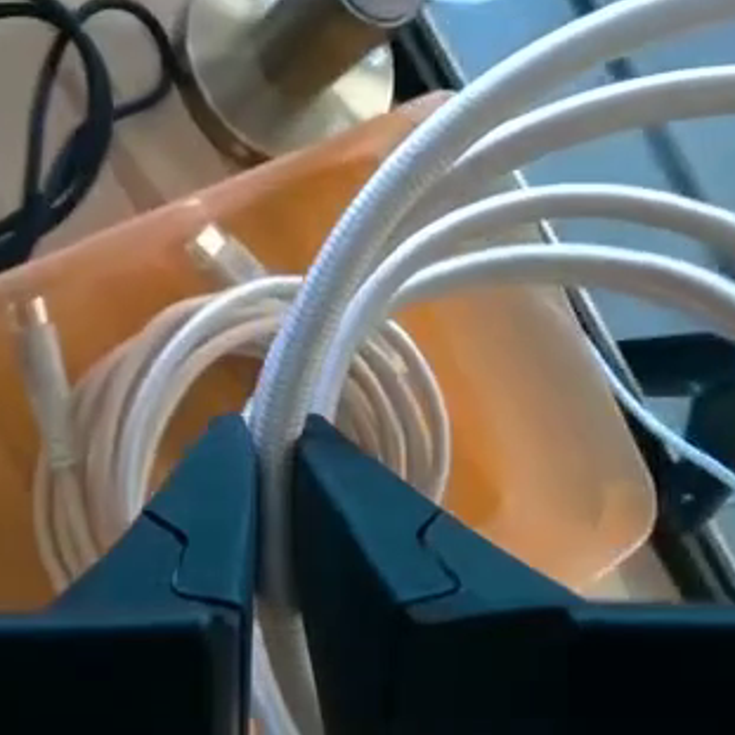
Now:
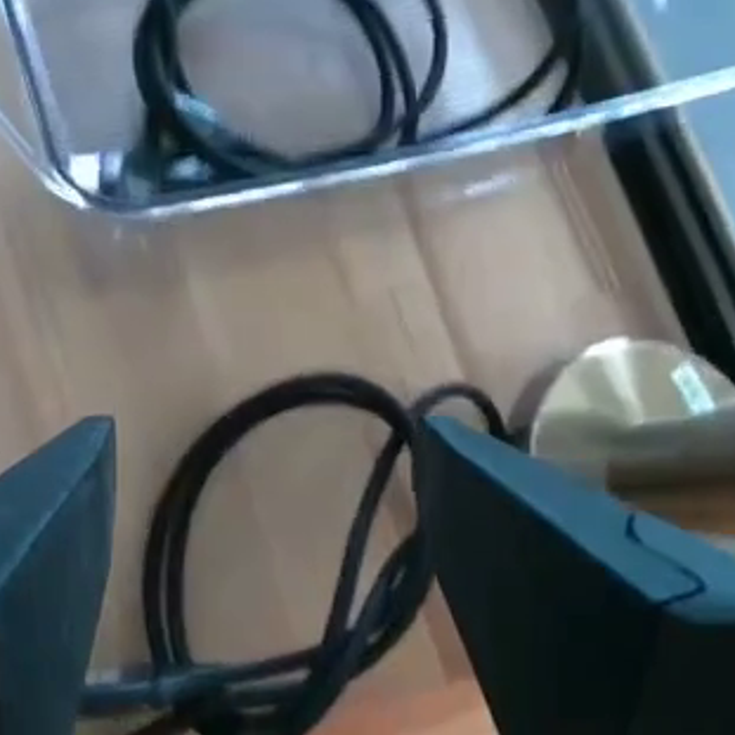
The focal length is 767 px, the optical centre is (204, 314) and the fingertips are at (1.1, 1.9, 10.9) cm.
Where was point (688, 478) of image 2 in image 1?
[308, 28]
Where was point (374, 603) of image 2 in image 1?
[59, 169]
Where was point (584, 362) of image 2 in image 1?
out of view
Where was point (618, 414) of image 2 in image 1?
[255, 4]
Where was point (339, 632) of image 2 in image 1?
[33, 197]
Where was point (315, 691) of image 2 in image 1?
[15, 245]
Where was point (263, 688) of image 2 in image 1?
out of view
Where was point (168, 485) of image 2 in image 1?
out of view
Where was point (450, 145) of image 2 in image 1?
out of view
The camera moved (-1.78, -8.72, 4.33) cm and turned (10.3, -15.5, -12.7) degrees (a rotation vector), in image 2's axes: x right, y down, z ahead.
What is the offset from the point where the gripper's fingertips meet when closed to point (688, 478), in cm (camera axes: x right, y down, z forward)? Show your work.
Same point in image 1: (308, 28)
Lens distortion: small
Without the rotation = (308, 28) rotated by (-10.3, 15.5, 12.7) degrees = (571, 213)
Shift in y = 213 - 478 = -265 px
Pixels from centre = 213 - 314 = -101 px
Depth = (focal length · move down - pixels from centre · move ahead) / shift = (767 · (-8.72) - (-101) · 4.33) / (-265) = (-6688.24 - (-437.33)) / (-265) = -6250.91 / (-265) = 23.6 cm
Right of the camera ≈ 15.1 cm
Down from the camera ≈ 5.1 cm
Offset = (right, down, depth) - fingertips = (15.1, 5.1, 23.6) - (1.1, 1.9, 10.9) = (14.0, 3.2, 12.7) cm
Between the fingers? no
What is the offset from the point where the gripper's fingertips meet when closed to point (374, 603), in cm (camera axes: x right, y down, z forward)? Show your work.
Same point in image 1: (59, 169)
Lens distortion: small
Without the rotation = (59, 169) rotated by (-10.3, 15.5, 12.7) degrees = (287, 304)
Shift in y = 304 - 603 = -299 px
Pixels from centre = 304 - 314 = -10 px
Depth = (focal length · move down - pixels from centre · move ahead) / shift = (767 · (-8.72) - (-10) · 4.33) / (-299) = (-6688.24 - (-43.3)) / (-299) = -6644.94 / (-299) = 22.2 cm
Right of the camera = (x - centre x) · depth / focal length = (374 - 204) · 22.2 / 767 = 4.9 cm
Down from the camera = (y - centre y) · depth / focal length = (603 - 314) · 22.2 / 767 = 8.4 cm
Offset = (right, down, depth) - fingertips = (4.9, 8.4, 22.2) - (1.1, 1.9, 10.9) = (3.8, 6.5, 11.3) cm
Between the fingers? no
